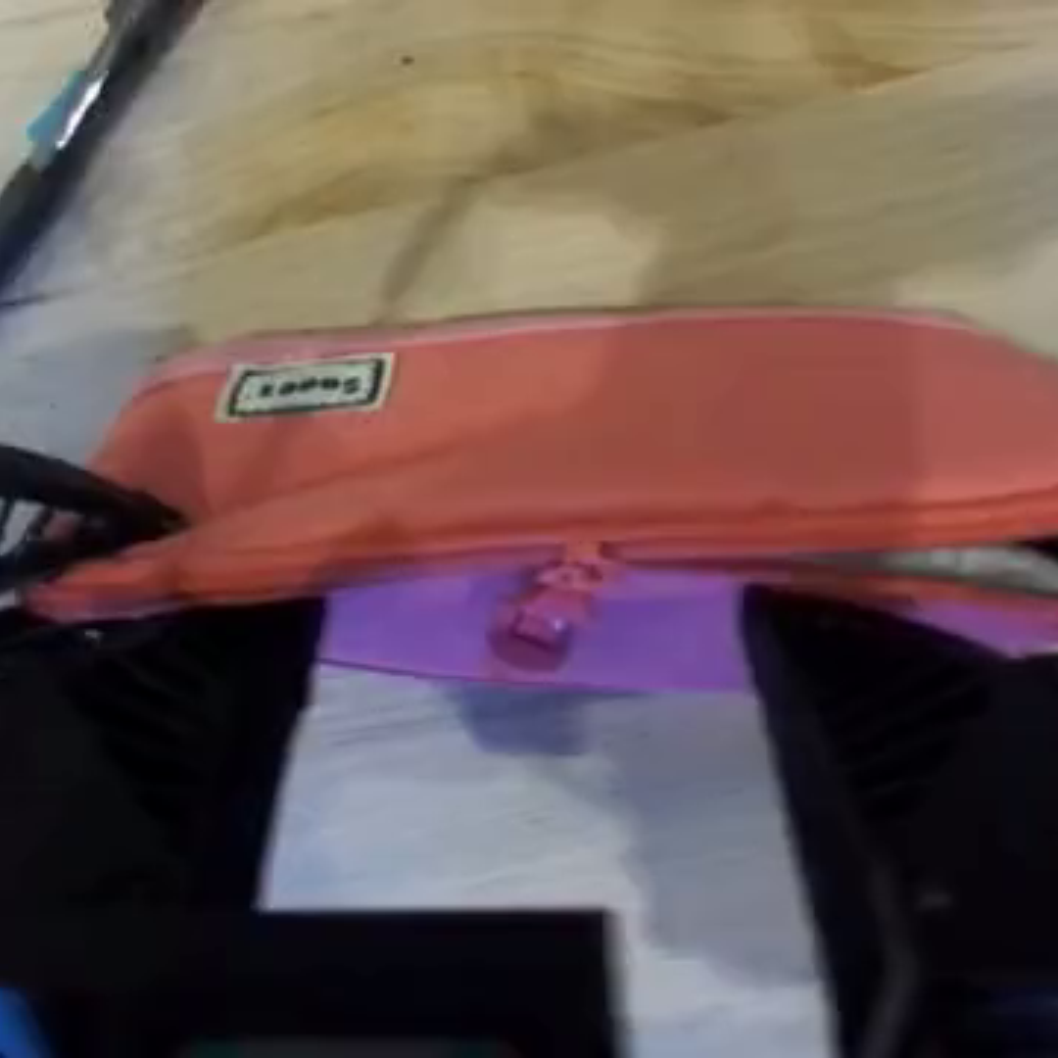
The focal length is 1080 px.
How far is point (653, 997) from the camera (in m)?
0.297
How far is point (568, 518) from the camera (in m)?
0.196
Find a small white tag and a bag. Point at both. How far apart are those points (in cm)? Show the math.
Small white tag: pixel (342, 383), depth ≈ 23.0 cm
Bag: pixel (530, 480), depth ≈ 20.1 cm
Gap across the image ≈ 4.5 cm
Depth gap = 23.0 − 20.1 = 2.9 cm
Straight-line distance = √(gap across the image² + depth gap²) = √(4.5² + 2.9²) = 5.4 cm
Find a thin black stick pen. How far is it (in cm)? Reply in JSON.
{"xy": [80, 116], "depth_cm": 26.4}
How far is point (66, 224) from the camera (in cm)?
27.3
